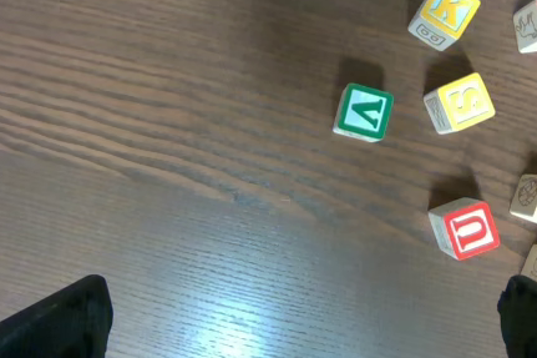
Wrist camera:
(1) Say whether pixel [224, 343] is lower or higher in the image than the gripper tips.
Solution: Lower
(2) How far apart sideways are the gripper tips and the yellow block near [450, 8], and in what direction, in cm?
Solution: 9.6 centimetres right
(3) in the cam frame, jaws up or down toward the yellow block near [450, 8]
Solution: Up
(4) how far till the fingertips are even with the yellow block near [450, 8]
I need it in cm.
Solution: 20.6 centimetres
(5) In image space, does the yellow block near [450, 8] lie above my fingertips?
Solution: Yes
